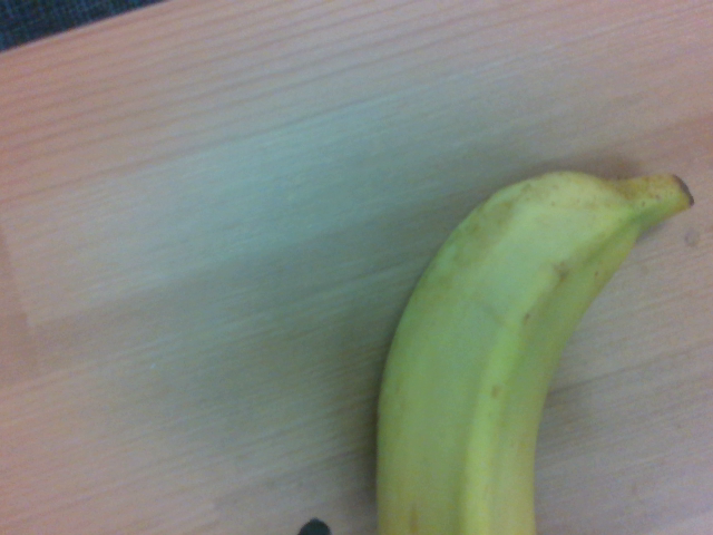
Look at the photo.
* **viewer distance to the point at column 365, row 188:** 189 mm
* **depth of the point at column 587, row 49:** 188 mm
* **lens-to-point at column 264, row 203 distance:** 189 mm
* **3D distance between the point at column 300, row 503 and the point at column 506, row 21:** 145 mm
